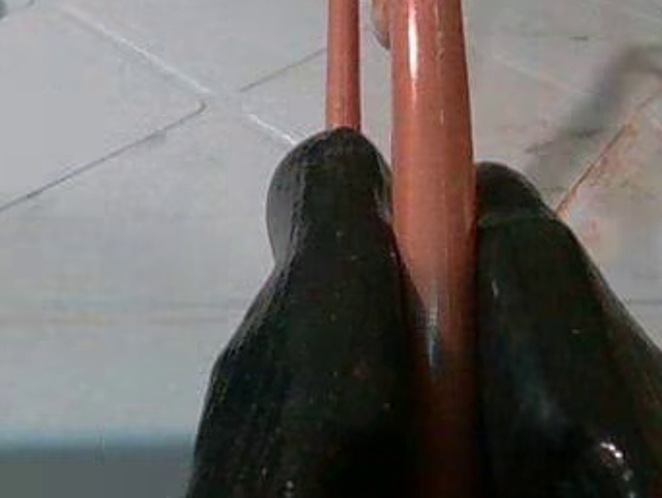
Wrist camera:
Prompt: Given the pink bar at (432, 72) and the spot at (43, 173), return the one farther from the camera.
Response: spot at (43, 173)

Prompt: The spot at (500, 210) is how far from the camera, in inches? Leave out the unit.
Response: 3.0

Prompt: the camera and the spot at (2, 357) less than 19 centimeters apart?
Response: yes

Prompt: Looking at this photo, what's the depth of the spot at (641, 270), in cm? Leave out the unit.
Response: 19.8

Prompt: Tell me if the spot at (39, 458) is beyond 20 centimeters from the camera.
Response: no

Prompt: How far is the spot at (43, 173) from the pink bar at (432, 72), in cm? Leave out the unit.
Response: 14.4

